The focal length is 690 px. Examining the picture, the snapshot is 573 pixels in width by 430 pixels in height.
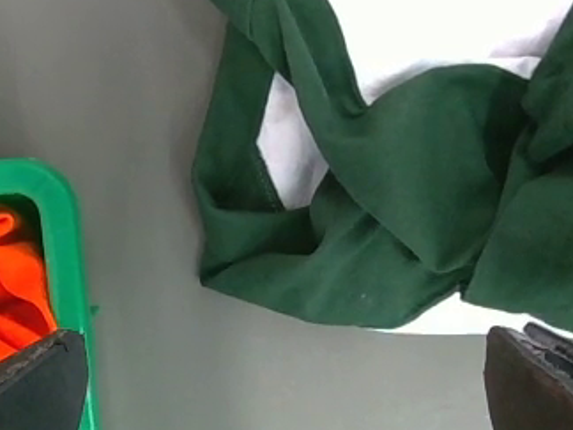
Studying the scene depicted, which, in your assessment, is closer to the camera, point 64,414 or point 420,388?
point 64,414

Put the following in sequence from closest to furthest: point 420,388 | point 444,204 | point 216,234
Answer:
point 444,204, point 216,234, point 420,388

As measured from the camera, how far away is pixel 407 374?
0.318 meters

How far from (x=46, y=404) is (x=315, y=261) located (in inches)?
6.02

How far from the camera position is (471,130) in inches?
10.77

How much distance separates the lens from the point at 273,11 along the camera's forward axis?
0.254 metres

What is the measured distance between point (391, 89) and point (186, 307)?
5.03 inches

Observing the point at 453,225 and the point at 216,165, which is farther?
the point at 216,165

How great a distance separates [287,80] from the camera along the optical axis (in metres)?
0.269

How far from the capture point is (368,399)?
317 millimetres

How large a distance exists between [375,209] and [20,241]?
13.0 centimetres

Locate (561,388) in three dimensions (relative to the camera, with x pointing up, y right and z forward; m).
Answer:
(-0.027, 0.043, 0.106)

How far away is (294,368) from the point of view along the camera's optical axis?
31.3 centimetres

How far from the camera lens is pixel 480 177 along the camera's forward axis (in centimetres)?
27.2

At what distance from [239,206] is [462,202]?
0.091 meters

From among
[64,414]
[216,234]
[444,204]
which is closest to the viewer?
[64,414]

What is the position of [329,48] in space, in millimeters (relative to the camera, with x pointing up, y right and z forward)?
(63, 16, 266)

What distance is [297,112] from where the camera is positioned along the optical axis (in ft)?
0.979

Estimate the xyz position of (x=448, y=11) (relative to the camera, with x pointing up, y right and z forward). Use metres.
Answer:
(0.078, 0.063, 0.272)

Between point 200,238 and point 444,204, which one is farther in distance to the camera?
point 200,238

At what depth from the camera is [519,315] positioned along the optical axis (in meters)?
0.303

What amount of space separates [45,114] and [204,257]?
9.0 centimetres
